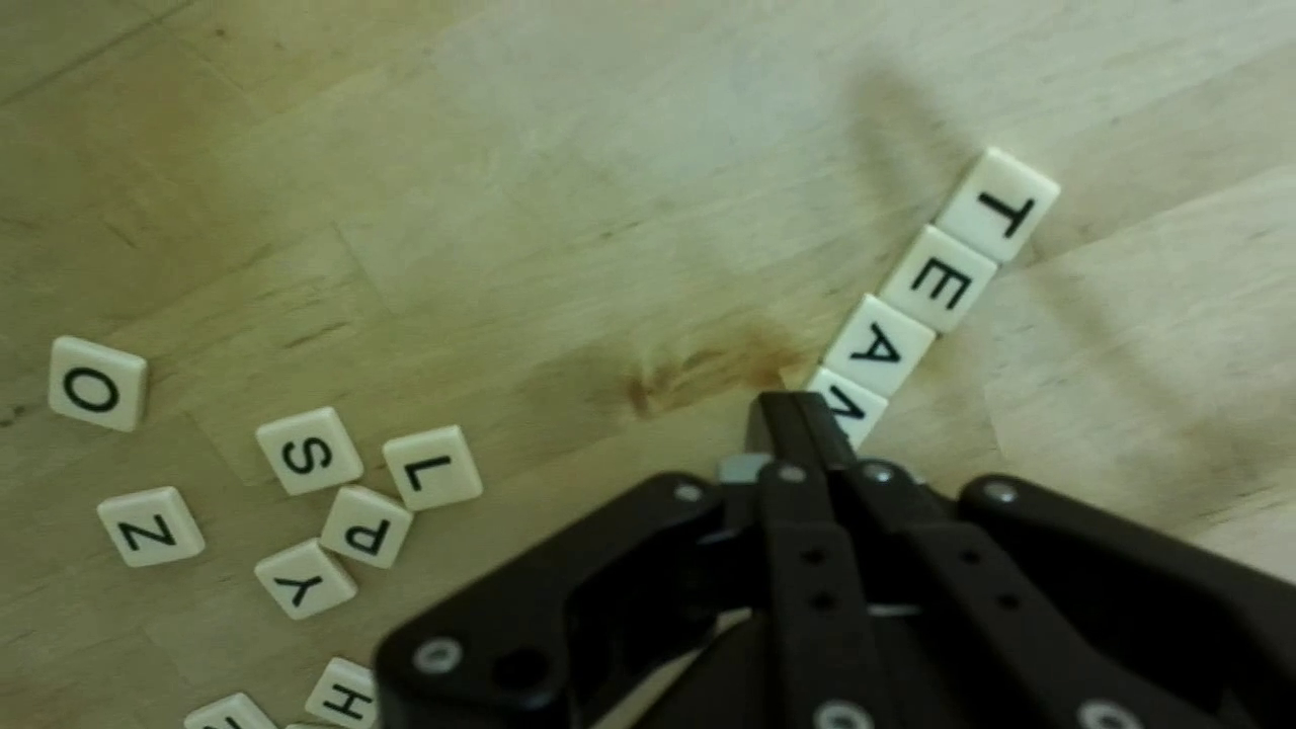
The actual distance between the block at (996,209) and the tile at (884,340) is close to 1.4 inches.
The breadth of the tile at (884,340) is about 0.7 inches.
